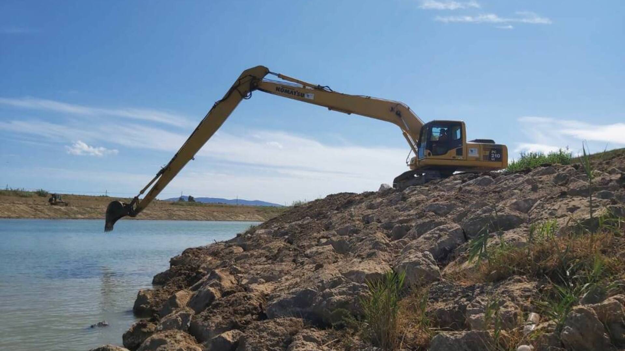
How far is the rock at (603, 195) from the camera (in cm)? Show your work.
Opposite edges: (594, 194), (614, 195)
Actual span ≈ 31.5 cm
Span in pixels = √((614 - 594)² + (195 - 194)²) = 20 px
Focal length ≈ 530 px
Depth = focal length × actual span / span in pixels = 530 × 31.5 / 20 = 834.8 cm
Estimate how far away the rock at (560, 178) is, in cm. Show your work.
Opposite edges: (552, 180), (570, 176)
Actual span ≈ 37.5 cm
Span in pixels = √((570 - 552)² + (180 - 176)²) = 18 px
Depth = focal length × actual span / span in pixels = 530 × 37.5 / 18 = 1104.2 cm
